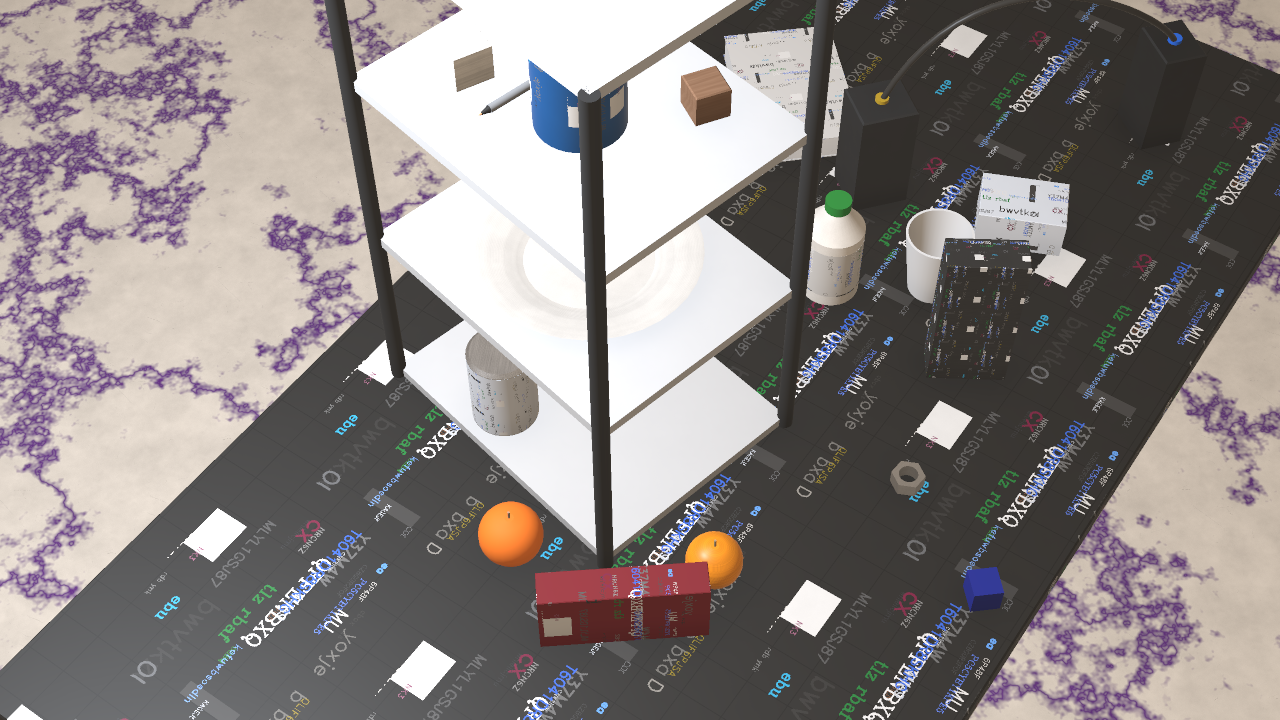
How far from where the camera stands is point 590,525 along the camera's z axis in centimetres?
193.0

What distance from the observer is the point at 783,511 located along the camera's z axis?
195.4 centimetres

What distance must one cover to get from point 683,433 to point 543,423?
155 millimetres

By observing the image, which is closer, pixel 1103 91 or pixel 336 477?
pixel 336 477

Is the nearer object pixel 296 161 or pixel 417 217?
pixel 417 217

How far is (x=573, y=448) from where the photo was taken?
1.991 m

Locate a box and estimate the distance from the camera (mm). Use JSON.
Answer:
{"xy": [1023, 211], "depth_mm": 2151}

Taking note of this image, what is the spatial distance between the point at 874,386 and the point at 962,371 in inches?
3.94

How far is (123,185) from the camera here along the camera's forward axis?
3269 mm

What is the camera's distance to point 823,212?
205.4 cm

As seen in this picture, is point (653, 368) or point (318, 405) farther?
point (318, 405)

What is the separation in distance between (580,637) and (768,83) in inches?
32.30

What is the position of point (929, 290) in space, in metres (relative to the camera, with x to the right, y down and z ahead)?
(0.336, -0.081, 2.111)

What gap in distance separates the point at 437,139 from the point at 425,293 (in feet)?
1.640

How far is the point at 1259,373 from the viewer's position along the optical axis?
299.9cm

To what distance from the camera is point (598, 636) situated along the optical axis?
184.5 centimetres

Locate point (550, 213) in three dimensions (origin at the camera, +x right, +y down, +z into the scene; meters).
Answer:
(-0.079, -0.129, 1.608)

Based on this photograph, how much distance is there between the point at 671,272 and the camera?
1842mm
